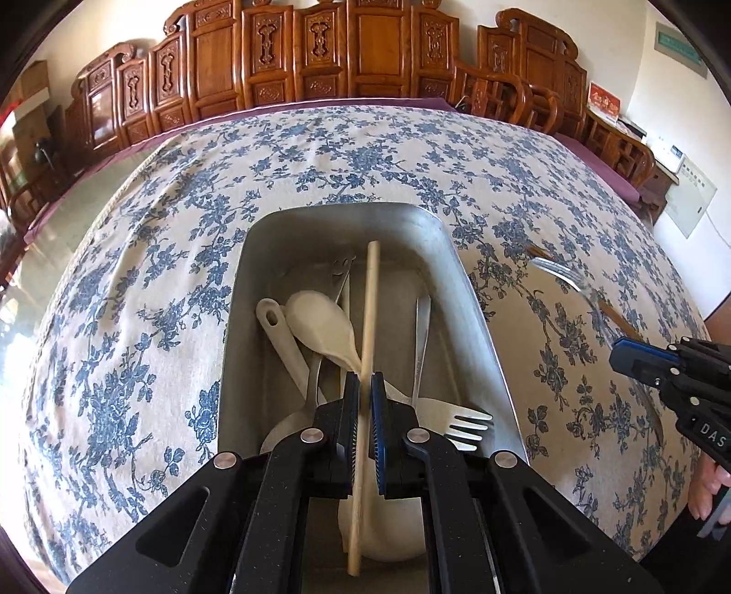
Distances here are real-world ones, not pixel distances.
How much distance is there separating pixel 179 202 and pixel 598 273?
0.50 m

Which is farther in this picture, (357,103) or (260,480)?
(357,103)

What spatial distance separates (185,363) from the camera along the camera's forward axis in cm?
16.4

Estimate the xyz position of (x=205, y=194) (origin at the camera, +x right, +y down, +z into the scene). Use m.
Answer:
(-0.189, -0.138, 0.274)

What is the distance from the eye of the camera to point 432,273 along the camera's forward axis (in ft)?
0.64

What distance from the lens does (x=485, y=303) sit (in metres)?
0.20

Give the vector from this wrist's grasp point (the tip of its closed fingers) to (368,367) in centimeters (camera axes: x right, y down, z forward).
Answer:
(0.2, -0.7, 0.6)

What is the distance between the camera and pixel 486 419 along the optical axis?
0.12 m

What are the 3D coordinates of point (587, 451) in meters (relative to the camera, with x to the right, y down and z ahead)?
(0.157, 0.099, 0.133)

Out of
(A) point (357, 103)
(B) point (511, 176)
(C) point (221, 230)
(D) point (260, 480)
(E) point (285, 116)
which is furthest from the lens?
(A) point (357, 103)

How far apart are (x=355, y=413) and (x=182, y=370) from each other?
139 millimetres

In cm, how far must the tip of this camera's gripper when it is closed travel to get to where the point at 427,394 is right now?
4.9

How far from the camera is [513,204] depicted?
28.7 centimetres

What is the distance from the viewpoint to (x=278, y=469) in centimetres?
6.4

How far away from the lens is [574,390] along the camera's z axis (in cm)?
16.0

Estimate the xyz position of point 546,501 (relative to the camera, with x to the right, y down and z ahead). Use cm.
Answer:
(4.4, 4.6, 4.6)

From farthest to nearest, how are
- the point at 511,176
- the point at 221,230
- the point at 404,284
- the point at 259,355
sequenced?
the point at 511,176 > the point at 221,230 > the point at 404,284 > the point at 259,355

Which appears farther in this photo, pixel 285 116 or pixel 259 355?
pixel 285 116

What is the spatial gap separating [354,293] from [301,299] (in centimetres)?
4.2

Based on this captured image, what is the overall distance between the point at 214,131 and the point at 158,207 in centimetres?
28.8

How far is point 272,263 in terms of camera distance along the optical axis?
0.610 ft

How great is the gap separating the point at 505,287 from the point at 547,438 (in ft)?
0.41

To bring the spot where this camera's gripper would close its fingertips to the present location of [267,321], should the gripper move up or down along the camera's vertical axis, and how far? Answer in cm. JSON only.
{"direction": "up", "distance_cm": 2.8}

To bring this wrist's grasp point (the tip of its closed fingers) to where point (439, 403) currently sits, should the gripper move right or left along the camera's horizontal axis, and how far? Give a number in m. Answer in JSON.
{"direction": "right", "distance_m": 0.039}

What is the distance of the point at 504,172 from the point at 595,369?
0.30 m

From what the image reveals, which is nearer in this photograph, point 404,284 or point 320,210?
point 320,210

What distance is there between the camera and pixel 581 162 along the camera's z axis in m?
0.46
